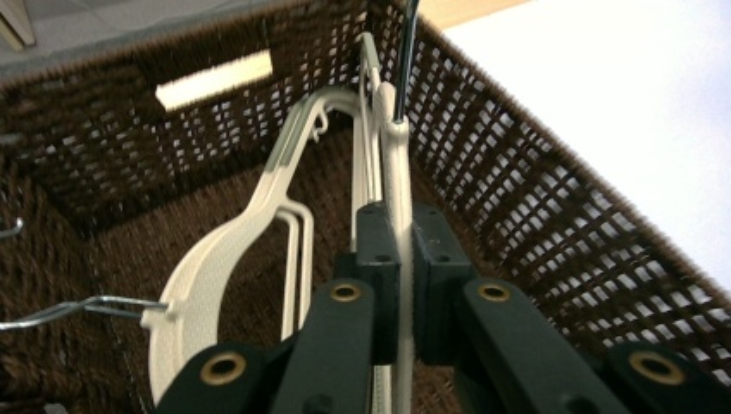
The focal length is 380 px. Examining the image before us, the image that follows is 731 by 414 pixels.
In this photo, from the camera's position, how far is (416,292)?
0.286 feet

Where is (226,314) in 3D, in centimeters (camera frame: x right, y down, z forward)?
(-9.4, 7.2, 25.2)

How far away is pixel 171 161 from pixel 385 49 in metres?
0.18

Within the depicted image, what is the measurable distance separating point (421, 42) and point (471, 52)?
0.20 m

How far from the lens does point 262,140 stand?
313 millimetres

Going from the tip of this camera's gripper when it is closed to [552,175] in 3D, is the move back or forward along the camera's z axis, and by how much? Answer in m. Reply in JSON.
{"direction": "forward", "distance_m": 0.094}

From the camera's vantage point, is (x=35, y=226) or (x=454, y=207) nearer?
(x=35, y=226)

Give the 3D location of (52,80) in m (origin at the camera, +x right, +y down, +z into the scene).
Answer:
(-0.166, -0.068, 0.197)

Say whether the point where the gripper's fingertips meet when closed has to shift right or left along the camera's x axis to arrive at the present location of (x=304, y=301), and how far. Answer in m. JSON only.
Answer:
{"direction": "left", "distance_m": 0.052}

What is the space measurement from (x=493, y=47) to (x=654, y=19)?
0.786 ft

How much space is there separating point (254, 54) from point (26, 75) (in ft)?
0.40

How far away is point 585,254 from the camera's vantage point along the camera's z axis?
0.691ft

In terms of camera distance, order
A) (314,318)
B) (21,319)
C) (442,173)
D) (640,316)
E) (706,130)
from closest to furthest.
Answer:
(314,318) < (21,319) < (640,316) < (442,173) < (706,130)

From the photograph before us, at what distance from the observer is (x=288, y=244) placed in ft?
0.92

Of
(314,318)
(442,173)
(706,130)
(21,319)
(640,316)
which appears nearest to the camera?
(314,318)

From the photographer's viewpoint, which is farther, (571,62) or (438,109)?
(571,62)

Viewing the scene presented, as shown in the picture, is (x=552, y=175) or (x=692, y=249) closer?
(x=552, y=175)

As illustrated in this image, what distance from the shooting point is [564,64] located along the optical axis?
41.9cm

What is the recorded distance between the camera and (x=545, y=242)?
23.3 cm

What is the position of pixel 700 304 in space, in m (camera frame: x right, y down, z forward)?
(0.151, 0.044, 0.168)

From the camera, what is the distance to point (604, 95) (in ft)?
1.31

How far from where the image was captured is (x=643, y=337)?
200 millimetres

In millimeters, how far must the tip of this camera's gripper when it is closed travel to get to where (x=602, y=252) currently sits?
147

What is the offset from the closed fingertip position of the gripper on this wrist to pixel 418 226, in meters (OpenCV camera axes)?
(0.004, -0.002, -0.018)

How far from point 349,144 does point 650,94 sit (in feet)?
1.12

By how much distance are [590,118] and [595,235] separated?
0.23 meters

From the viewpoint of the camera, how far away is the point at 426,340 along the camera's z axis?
0.08 meters
